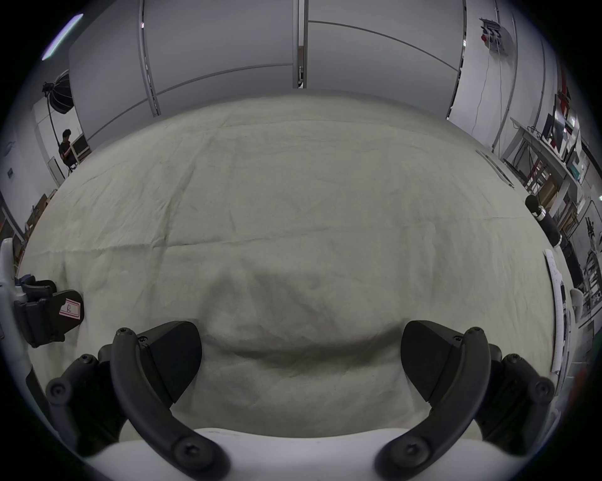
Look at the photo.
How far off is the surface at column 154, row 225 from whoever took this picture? 11.0 cm
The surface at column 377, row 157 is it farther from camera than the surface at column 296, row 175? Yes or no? yes
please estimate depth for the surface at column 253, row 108 29.0 cm
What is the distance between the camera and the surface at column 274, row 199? 12.5 cm
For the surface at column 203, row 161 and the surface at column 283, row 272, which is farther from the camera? the surface at column 203, row 161
